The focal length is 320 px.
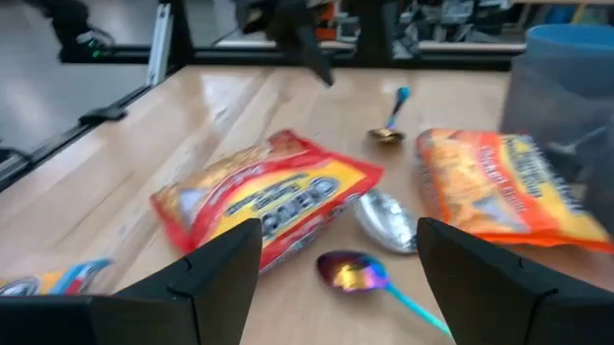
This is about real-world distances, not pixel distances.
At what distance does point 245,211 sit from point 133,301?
6.85 inches

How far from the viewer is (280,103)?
462 mm

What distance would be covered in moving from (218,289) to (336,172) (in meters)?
0.187

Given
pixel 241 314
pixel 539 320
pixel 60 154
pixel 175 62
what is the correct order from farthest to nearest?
pixel 175 62 → pixel 60 154 → pixel 241 314 → pixel 539 320

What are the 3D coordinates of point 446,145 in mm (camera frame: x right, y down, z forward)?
(124, -24, 281)

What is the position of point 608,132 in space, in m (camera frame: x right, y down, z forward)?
(0.217, -0.029, 0.227)

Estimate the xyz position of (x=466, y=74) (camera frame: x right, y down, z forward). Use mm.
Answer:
(269, -166, 534)

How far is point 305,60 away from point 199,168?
0.153 meters

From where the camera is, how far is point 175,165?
0.338 meters

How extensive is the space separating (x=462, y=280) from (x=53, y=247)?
29.2 cm

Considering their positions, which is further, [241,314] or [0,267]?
[0,267]

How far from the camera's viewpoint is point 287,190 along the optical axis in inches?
9.06

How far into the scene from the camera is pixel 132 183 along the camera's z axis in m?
0.312

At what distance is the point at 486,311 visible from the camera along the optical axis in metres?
0.070

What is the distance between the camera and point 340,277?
20.3 centimetres

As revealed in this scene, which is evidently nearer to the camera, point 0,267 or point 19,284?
point 19,284

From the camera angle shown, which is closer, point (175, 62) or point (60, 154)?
point (60, 154)

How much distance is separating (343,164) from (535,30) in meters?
0.452

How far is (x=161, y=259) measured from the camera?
23.4cm

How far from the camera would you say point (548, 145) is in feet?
0.964

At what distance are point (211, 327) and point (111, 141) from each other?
393 mm

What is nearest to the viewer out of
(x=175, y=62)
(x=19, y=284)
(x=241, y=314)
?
(x=241, y=314)

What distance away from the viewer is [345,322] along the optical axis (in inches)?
7.47
